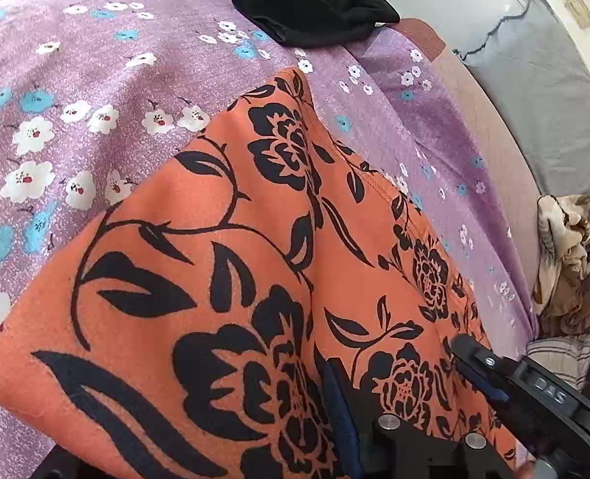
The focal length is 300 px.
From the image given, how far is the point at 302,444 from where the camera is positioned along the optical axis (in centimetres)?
7.4

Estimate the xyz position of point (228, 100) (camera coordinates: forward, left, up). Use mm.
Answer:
(210, 48, 108)

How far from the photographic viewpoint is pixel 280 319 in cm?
9.5

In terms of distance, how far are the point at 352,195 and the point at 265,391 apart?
0.163 meters

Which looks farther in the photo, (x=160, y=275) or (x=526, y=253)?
(x=526, y=253)

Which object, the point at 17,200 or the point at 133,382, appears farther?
the point at 17,200

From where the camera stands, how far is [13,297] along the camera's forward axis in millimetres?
72

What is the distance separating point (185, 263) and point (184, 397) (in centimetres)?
3.8

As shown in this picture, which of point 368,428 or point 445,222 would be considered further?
point 445,222

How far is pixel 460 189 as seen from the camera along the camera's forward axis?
522 millimetres

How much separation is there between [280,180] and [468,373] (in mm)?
185

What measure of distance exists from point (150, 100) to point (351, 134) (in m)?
0.228

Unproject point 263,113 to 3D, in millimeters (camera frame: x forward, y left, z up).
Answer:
(167, 17, 75)

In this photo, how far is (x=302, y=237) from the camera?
133 millimetres

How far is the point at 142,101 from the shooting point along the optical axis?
0.150 m

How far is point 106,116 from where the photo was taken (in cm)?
12.9

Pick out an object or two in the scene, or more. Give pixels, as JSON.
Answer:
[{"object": "striped pillow", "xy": [564, 349]}, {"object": "grey pillow", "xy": [550, 99]}, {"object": "black garment", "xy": [310, 7]}, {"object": "purple flowered bedsheet", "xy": [2, 99]}]

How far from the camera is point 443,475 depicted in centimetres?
5.7
